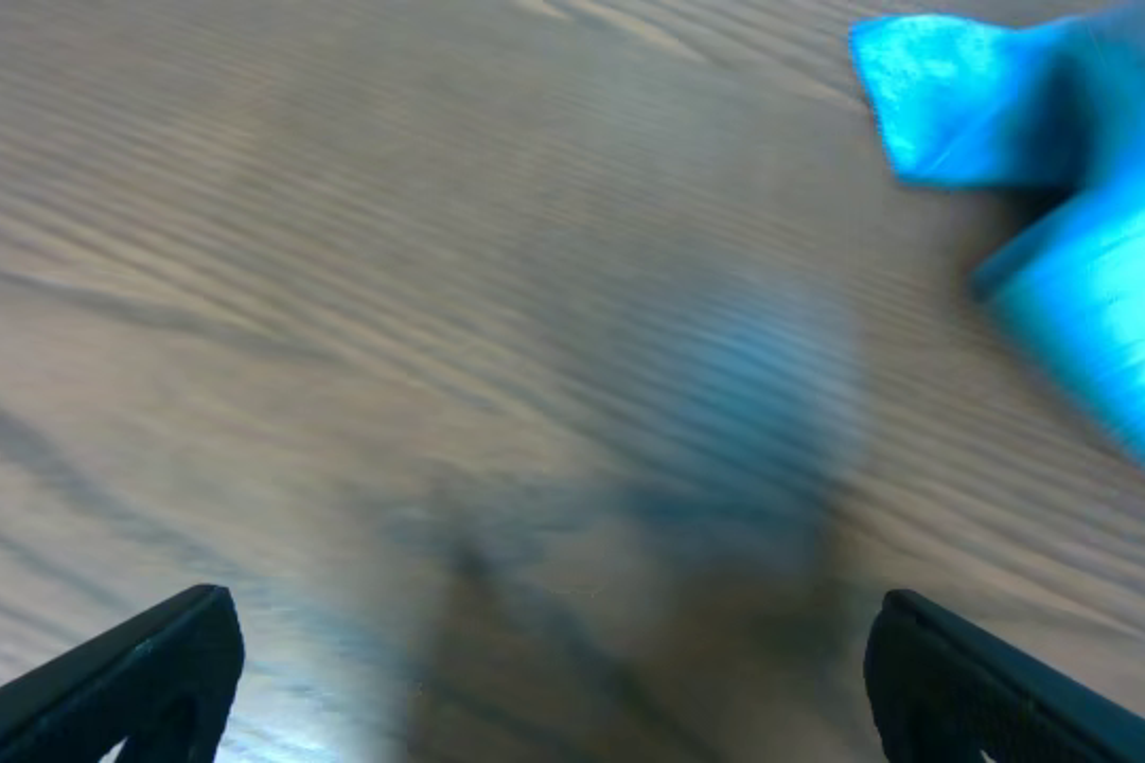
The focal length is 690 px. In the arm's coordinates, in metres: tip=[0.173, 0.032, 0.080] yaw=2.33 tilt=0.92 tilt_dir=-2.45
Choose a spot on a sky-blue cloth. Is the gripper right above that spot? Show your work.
Sky-blue cloth: pixel (1040, 107)
Going straight down, the gripper lands at: (508, 673)
Gap right in the picture ≈ 0.196 m
Gap up in the picture ≈ 0.202 m
Picture right, in the arm's axes = (cos(yaw), sin(yaw)) = (cos(2.33), sin(2.33)) = (-0.688, 0.725)
Picture up, in the arm's axes = (-sin(yaw), cos(yaw)) = (-0.725, -0.688)
Move = gap right · picture right + gap up · picture up = 0.196 · (-0.688, 0.725) + 0.202 · (-0.725, -0.688) = (-0.281, 0.003) m
Goal = tip + move = (0.173, 0.032) + (-0.281, 0.003) = (-0.108, 0.035) m
Distance to move = √((-0.281)² + 0.003²) = 0.281 m
Lined up (within 0.02 m)? 0.281 ≥ 0.02, so no
